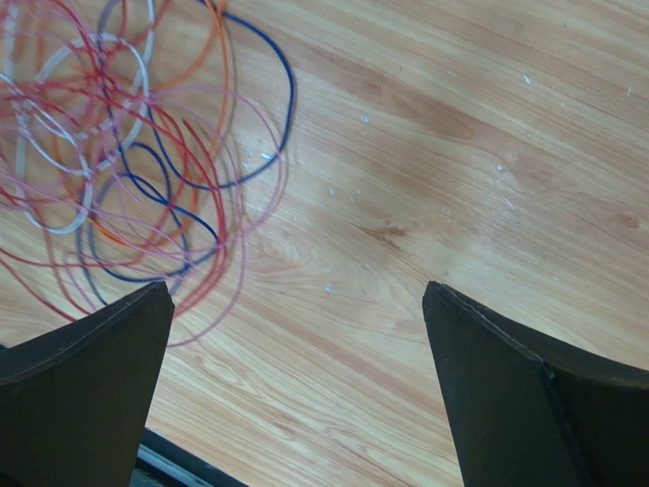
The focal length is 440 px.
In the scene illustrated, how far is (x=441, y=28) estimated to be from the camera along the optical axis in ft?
0.661

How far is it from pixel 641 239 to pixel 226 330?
22.3 cm

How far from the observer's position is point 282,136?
227 mm

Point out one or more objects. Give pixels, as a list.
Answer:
- cables (103, 152)

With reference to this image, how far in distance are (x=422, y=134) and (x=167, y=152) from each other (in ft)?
0.454

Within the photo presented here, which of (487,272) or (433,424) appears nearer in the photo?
(487,272)

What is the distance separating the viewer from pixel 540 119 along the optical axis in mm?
205

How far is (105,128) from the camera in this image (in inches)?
9.56

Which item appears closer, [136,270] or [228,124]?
[228,124]

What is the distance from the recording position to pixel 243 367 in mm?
271

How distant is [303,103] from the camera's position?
221 mm

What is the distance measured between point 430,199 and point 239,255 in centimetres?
11.0

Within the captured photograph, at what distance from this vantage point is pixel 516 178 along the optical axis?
21.4 centimetres

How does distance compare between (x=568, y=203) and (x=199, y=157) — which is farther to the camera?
(x=199, y=157)

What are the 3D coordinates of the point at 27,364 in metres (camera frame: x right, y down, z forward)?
(-0.055, 0.022, 0.077)

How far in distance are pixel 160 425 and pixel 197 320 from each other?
0.091m

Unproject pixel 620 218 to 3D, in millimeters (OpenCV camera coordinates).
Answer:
(138, -12, 211)

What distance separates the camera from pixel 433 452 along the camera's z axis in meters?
0.264
